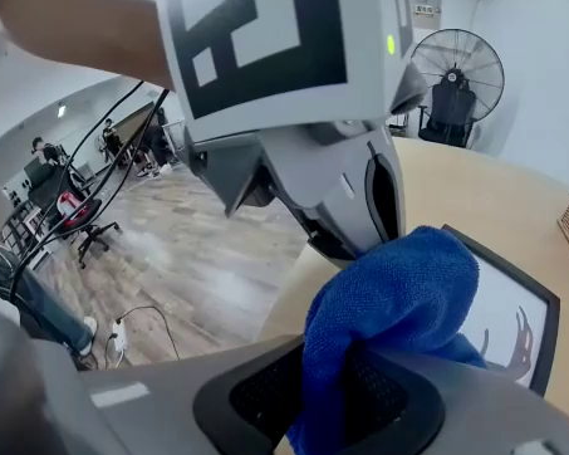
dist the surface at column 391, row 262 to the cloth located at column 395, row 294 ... 0.7 in
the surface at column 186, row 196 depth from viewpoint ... 91.1 in
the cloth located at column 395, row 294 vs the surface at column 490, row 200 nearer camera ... the cloth located at column 395, row 294
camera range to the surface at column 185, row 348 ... 34.7 in
